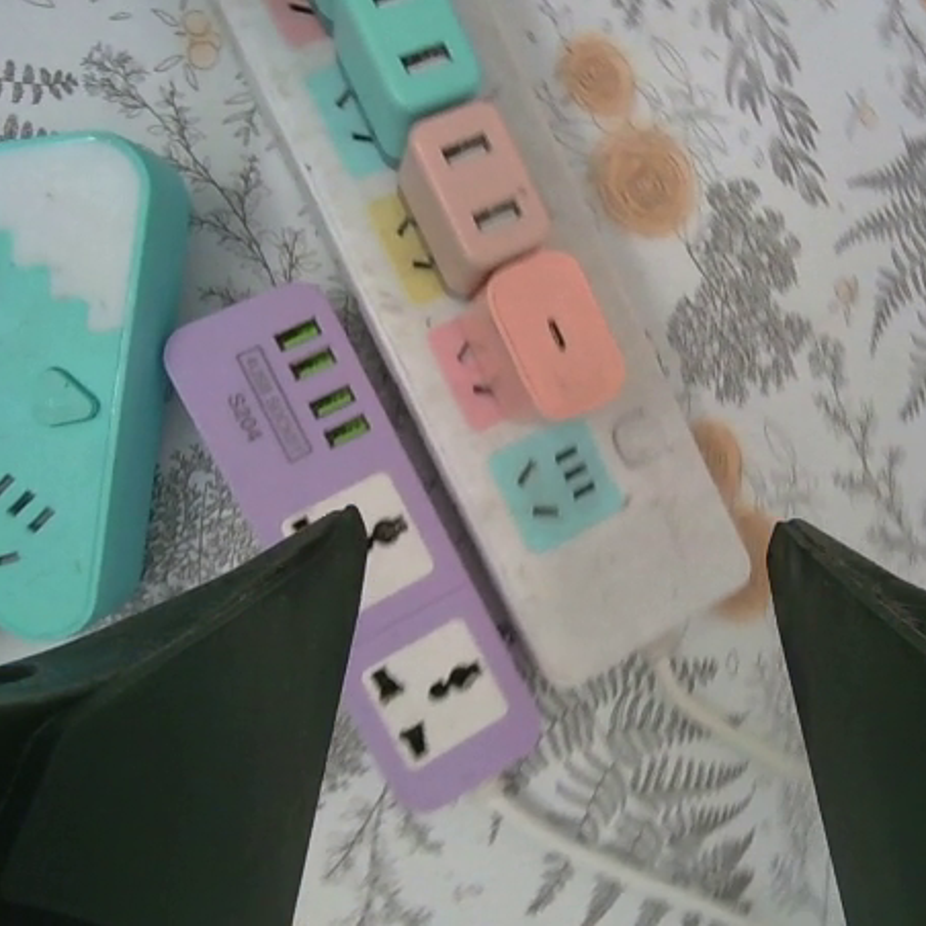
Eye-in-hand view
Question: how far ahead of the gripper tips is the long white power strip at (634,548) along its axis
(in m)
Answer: Approx. 0.057 m.

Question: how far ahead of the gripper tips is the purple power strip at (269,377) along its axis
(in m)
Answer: Approx. 0.078 m.

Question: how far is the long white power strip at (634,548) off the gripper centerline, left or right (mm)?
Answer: Right 20 mm.

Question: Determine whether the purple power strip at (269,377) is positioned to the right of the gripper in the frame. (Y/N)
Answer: N.

